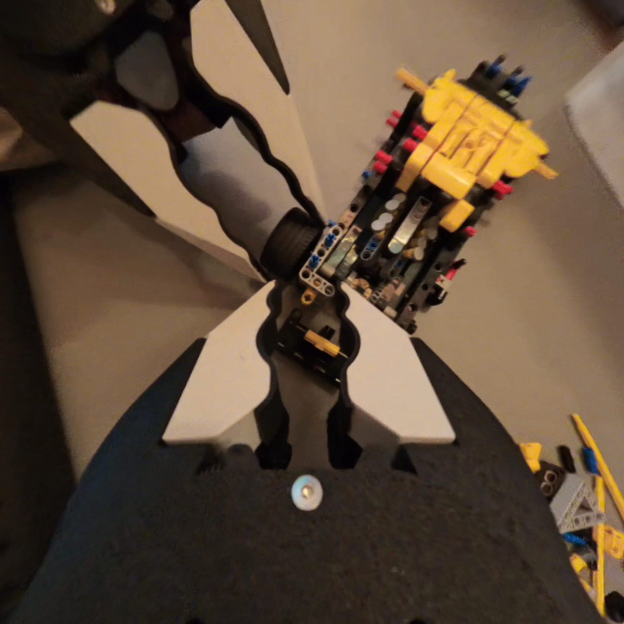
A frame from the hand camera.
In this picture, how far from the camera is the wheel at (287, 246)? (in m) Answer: ~0.151 m
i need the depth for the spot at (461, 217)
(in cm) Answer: ~13.2 cm
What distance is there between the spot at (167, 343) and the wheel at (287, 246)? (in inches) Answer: ~4.2 in
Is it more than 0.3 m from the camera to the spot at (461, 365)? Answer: No
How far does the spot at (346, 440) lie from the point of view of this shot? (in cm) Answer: ~17.6 cm
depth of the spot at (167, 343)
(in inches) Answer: ~7.1 in
